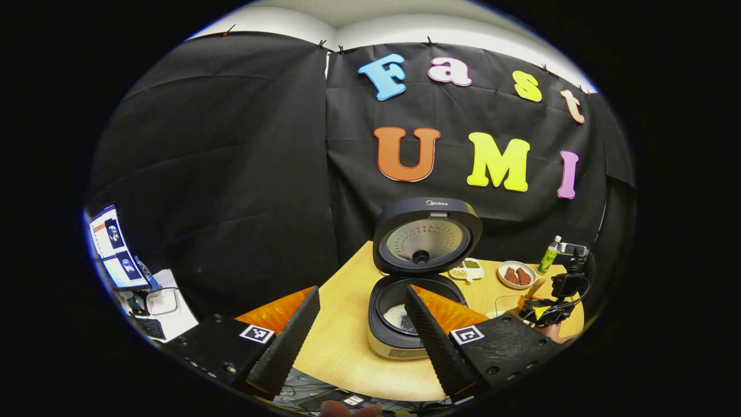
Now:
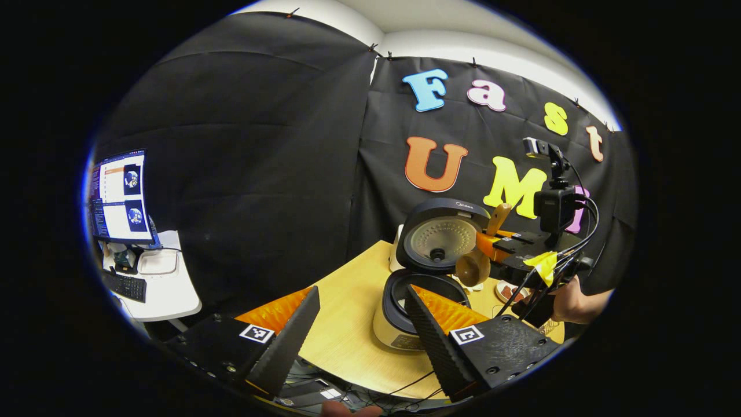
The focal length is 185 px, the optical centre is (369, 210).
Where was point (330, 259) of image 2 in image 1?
[325, 267]
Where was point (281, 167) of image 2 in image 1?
[249, 187]
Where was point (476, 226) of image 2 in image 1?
[456, 223]
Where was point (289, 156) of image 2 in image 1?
[255, 174]
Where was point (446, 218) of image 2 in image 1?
[418, 221]
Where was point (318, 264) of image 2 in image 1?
[311, 276]
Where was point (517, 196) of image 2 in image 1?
[502, 170]
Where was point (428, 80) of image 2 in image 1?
[385, 66]
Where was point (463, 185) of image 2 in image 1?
[442, 169]
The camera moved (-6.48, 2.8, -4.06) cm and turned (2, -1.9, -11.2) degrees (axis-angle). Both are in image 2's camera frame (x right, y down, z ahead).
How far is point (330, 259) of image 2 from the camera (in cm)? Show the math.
Match in image 1: (325, 267)
Lens distortion: too large to triangulate
Depth by eye ≈ 106.7 cm
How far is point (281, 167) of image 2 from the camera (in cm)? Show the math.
Match in image 1: (249, 187)
Lens distortion: too large to triangulate
Depth by eye ≈ 68.1 cm
